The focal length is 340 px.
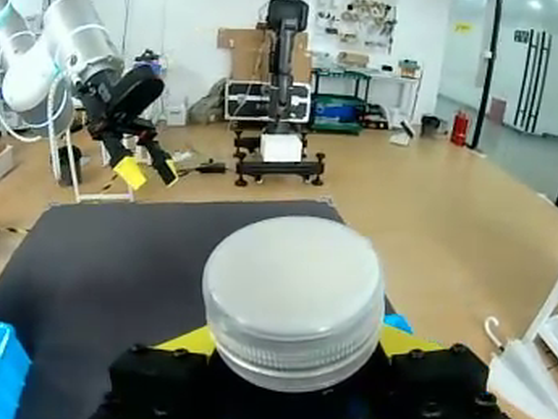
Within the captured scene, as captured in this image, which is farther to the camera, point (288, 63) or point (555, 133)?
point (555, 133)

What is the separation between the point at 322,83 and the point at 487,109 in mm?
2102

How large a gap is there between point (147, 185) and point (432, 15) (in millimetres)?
4186

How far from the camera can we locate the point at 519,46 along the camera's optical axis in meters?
2.80

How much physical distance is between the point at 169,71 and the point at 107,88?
3875mm

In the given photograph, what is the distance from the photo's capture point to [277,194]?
2.49 m

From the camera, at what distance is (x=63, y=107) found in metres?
0.50

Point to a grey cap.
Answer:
(293, 303)

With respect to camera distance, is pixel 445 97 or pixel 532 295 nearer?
pixel 532 295

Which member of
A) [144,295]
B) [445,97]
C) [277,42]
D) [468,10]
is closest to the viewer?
[144,295]

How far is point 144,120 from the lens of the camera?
18.85 inches

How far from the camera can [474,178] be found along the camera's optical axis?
2983 millimetres

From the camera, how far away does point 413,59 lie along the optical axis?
4.14 metres

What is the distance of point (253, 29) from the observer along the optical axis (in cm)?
358.0

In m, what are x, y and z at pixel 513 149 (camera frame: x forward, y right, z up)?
(3.177, 2.638, 0.675)

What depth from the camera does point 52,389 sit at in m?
0.32

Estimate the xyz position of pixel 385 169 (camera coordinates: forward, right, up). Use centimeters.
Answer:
(304.1, 98.1, 37.4)

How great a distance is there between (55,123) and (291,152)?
85.54 inches
